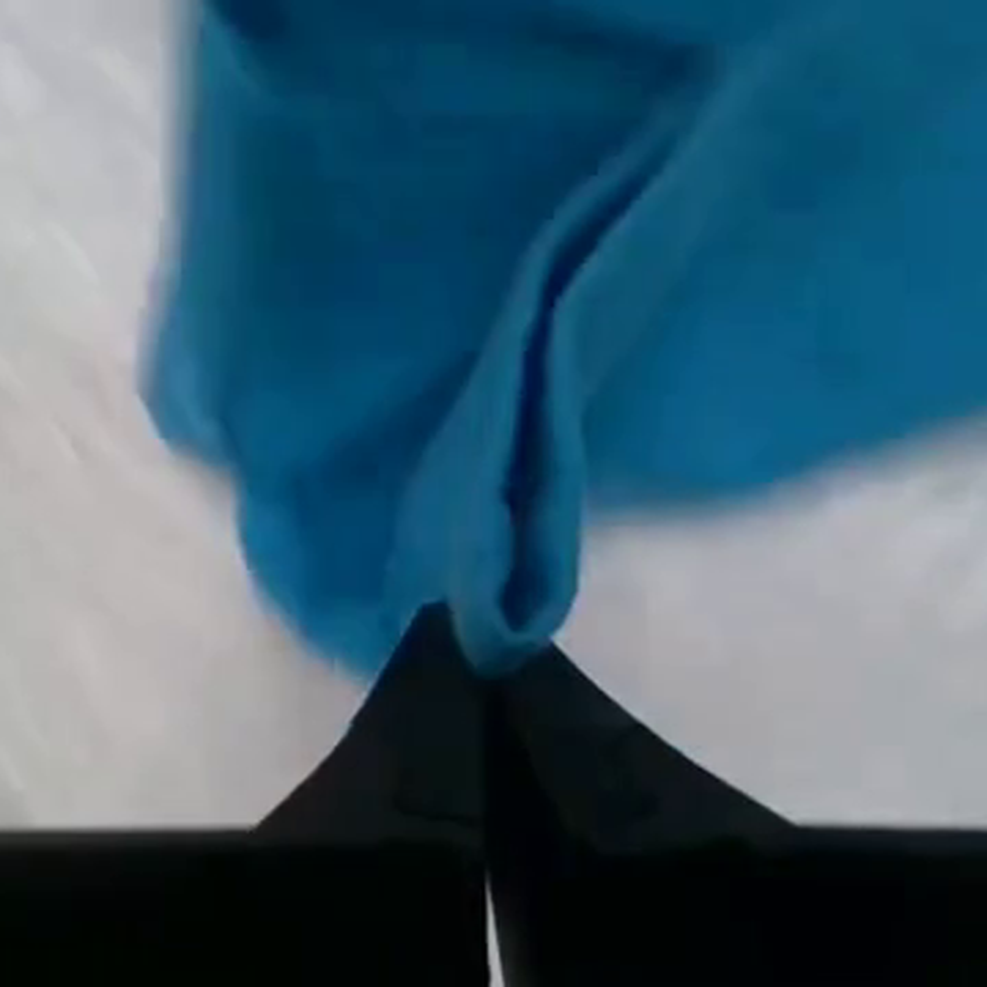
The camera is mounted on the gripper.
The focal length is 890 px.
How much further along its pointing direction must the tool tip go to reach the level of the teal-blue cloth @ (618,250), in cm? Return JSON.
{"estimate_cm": 5.9}

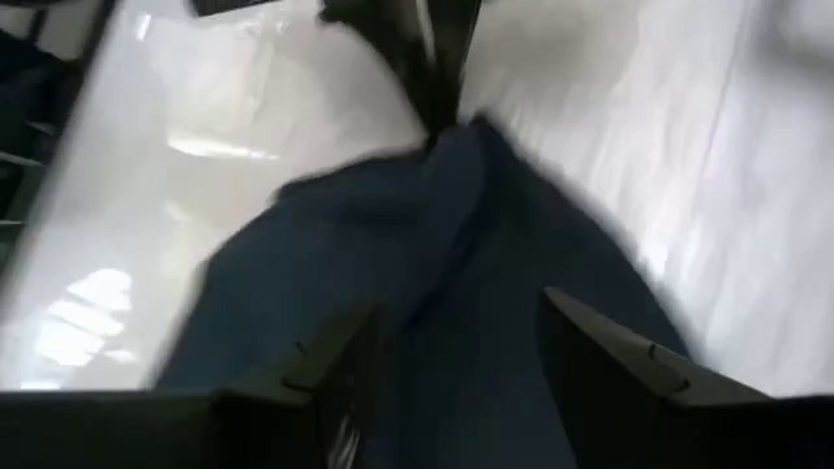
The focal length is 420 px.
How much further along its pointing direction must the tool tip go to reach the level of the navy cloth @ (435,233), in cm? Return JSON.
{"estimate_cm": 10.5}

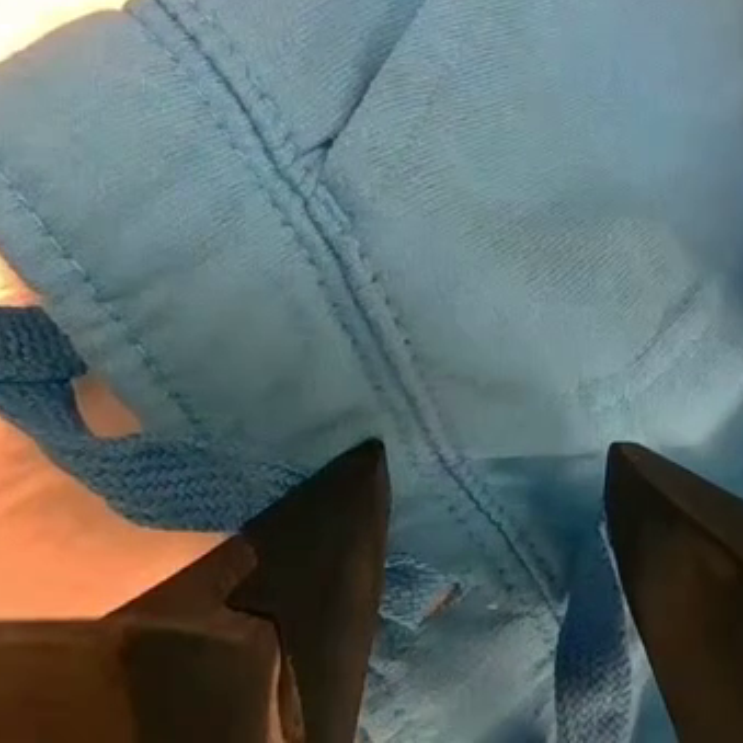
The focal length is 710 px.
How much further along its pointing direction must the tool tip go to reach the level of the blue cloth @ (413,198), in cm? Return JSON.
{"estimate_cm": 1.0}

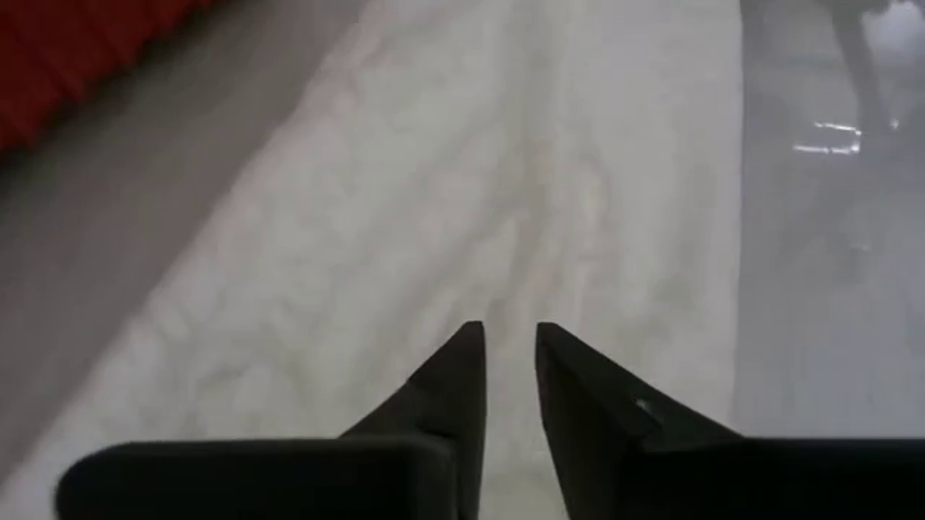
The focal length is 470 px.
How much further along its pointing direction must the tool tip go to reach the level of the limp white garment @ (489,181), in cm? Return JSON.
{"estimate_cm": 14.4}

